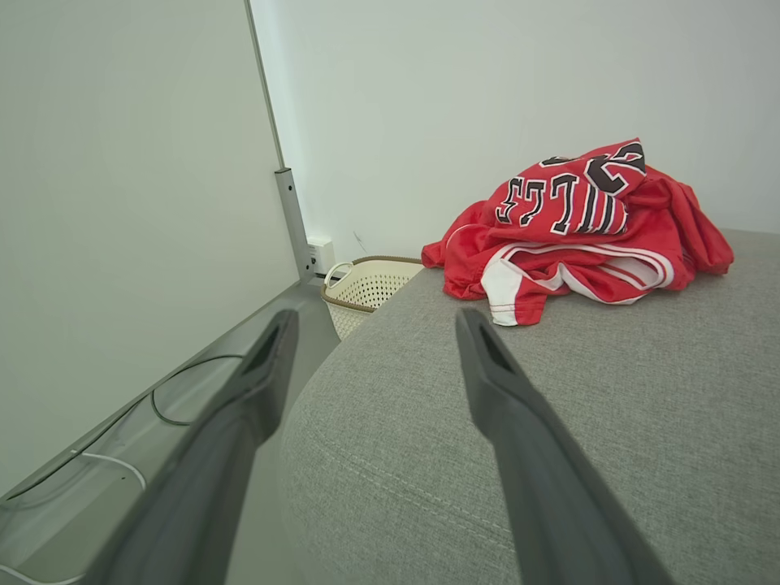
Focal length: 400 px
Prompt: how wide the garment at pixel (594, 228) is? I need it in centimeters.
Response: 12.6 centimeters

